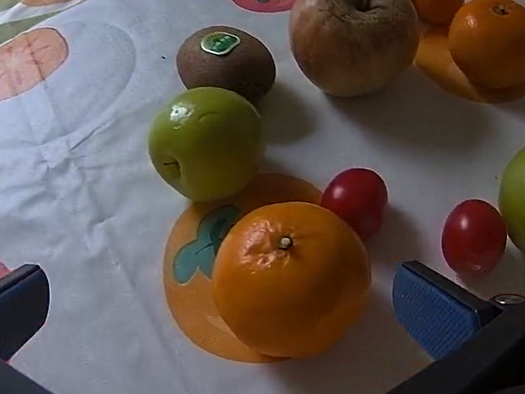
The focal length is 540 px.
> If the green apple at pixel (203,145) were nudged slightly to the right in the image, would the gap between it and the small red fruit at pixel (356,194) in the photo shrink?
yes
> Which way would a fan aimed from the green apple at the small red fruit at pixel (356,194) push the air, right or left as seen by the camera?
right
